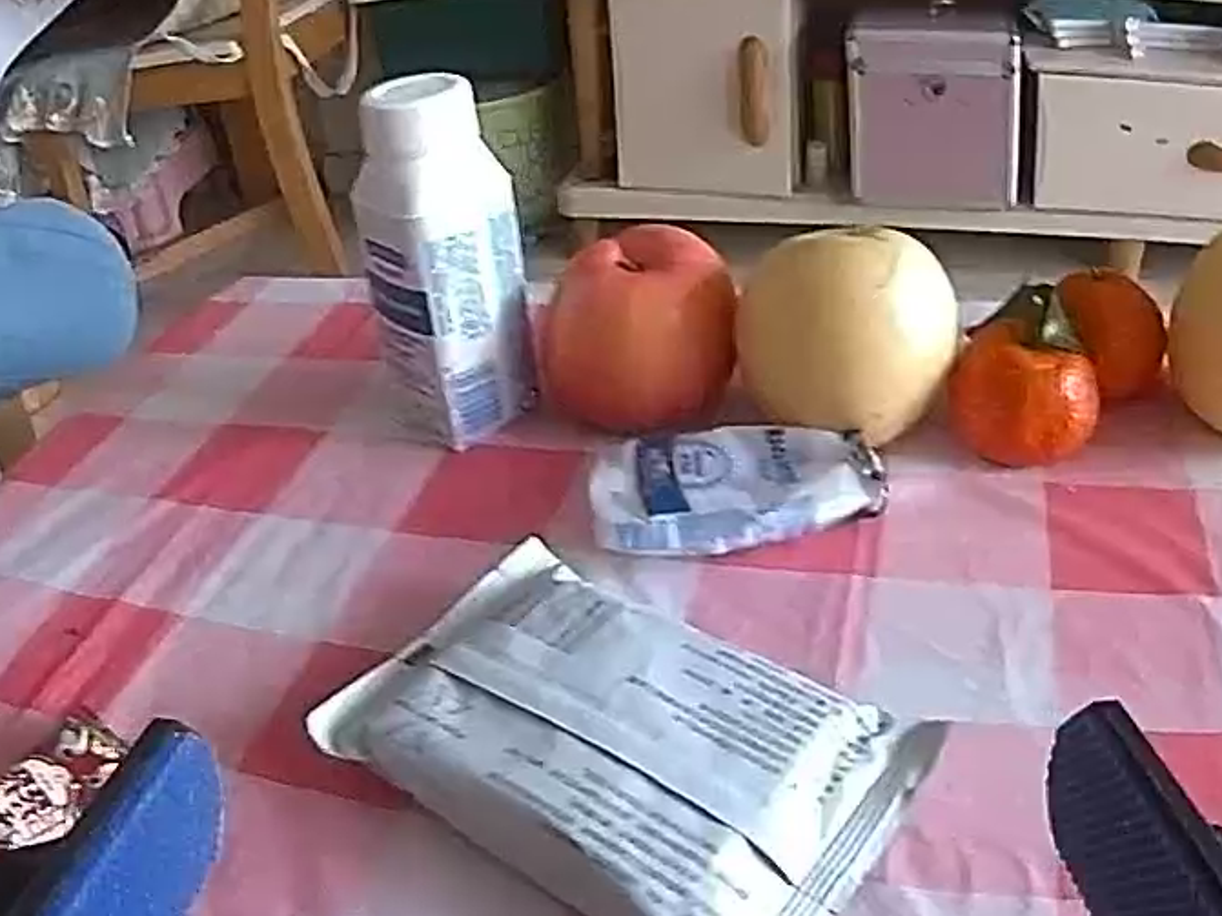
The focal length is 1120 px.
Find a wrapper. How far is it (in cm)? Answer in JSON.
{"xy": [731, 487], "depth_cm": 35.0}
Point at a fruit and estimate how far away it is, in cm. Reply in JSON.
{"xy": [940, 325], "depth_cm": 36.7}
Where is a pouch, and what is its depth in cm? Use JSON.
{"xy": [651, 780], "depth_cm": 25.6}
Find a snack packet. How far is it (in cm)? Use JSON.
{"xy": [22, 800], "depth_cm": 25.0}
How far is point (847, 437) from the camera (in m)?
0.366
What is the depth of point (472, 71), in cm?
156.8
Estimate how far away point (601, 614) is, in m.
0.304
